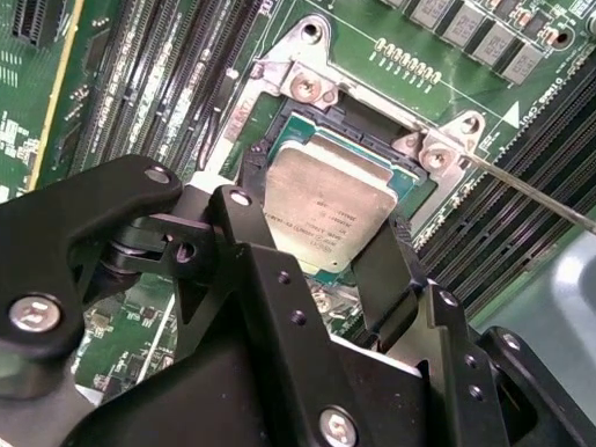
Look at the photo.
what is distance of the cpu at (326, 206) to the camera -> 5.8 in.
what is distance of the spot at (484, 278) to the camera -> 6.9 in.
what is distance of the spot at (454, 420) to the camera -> 3.1 in.
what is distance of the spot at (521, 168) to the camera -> 5.8 in.
